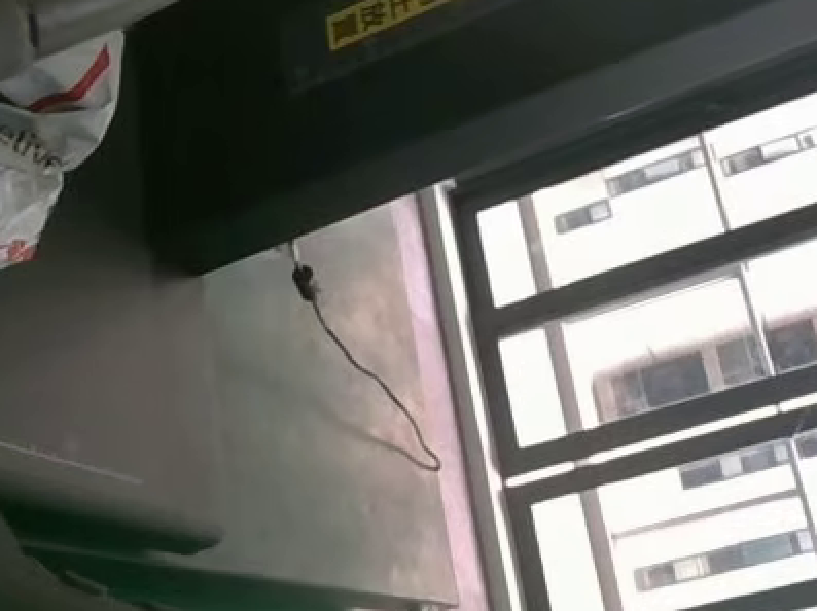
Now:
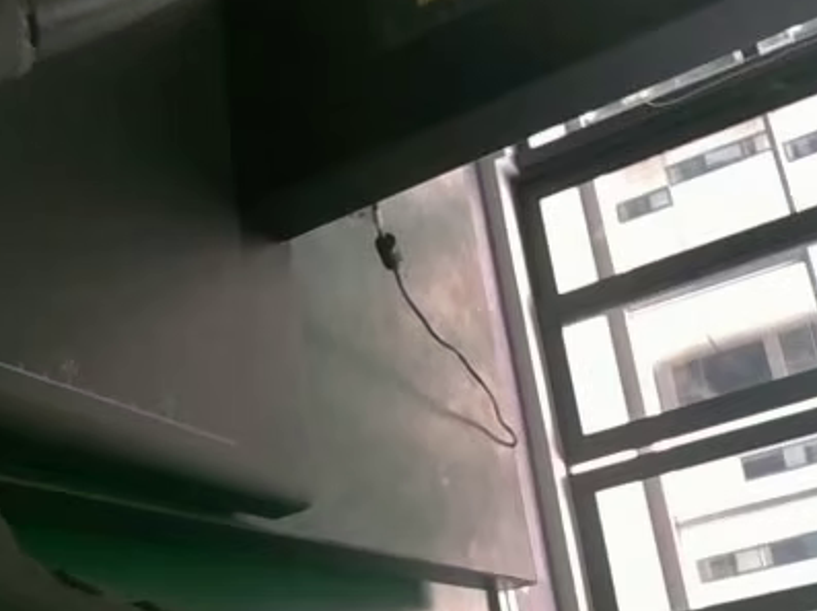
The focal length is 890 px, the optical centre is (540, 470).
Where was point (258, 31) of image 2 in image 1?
[171, 68]
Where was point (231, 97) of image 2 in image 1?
[144, 133]
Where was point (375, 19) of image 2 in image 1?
[288, 62]
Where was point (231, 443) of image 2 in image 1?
[137, 482]
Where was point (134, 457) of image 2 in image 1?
[35, 501]
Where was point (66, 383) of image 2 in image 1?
out of view
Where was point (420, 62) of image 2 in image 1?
[331, 107]
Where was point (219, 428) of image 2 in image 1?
[125, 468]
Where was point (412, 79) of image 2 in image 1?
[323, 123]
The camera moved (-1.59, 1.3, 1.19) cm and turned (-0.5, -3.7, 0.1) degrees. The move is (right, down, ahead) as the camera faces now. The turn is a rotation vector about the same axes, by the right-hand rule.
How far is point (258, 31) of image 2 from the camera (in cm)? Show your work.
Same point in image 1: (171, 68)
Lens distortion: small
Corrected for the turn = (171, 68) rotated by (0.5, 3.7, -0.1) degrees = (235, 69)
Parallax in y = 69 − 31 = 38 px
Pixels from centre = 69 − 470 = -401 px
Depth = (focal length × move down − pixels from centre × move ahead) / parallax = (890 × 1.3 − (-401) × 1.19) / 38 = (1157 − (-477.19)) / 38 = 1634.19 / 38 = 43.0 cm
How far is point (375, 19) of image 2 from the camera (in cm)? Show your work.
Same point in image 1: (288, 62)
Lens distortion: small
Corrected for the turn = (288, 62) rotated by (0.5, 3.7, -0.1) degrees = (347, 60)
Parallax in y = 60 − 19 = 41 px
Pixels from centre = 60 − 470 = -410 px
Depth = (focal length × move down − pixels from centre × move ahead) / parallax = (890 × 1.3 − (-410) × 1.19) / 41 = (1157 − (-487.9)) / 41 = 1644.9 / 41 = 40.1 cm
